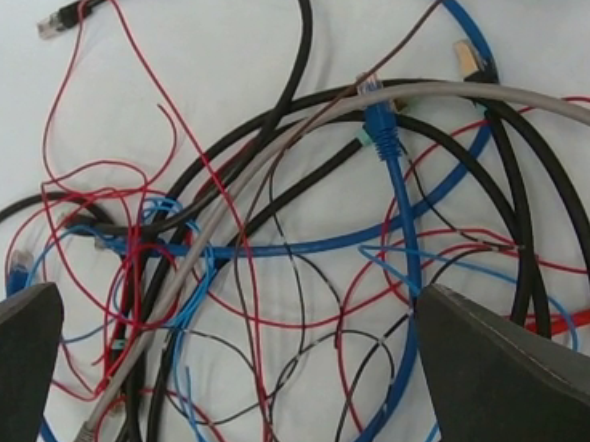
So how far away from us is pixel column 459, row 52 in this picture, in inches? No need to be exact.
13 inches
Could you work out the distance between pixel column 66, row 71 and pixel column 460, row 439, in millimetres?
390 millimetres
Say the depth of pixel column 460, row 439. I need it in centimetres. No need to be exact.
12 centimetres
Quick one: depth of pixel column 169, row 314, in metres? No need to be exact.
0.34 metres
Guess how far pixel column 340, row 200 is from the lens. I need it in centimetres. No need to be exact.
33 centimetres
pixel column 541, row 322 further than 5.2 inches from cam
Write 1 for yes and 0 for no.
1
